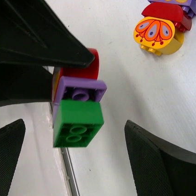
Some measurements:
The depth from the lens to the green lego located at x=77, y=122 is 0.127 m.
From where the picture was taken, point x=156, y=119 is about 0.272 m away.
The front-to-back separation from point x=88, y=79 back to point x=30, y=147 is 0.387 m.
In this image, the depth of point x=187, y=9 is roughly 0.233 m.
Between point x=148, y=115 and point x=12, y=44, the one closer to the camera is point x=12, y=44.
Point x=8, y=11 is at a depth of 0.125 m.
